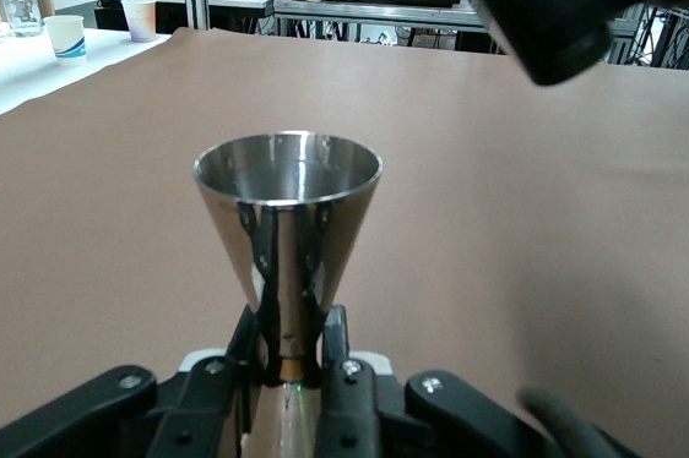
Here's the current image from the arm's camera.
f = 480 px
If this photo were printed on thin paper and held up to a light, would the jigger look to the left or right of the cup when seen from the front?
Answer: right
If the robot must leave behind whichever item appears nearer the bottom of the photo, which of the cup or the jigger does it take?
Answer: the cup
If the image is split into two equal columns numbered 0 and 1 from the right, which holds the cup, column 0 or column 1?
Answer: column 1
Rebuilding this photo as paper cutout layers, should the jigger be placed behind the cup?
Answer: no
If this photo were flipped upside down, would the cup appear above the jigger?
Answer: no
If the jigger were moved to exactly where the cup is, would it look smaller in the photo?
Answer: yes
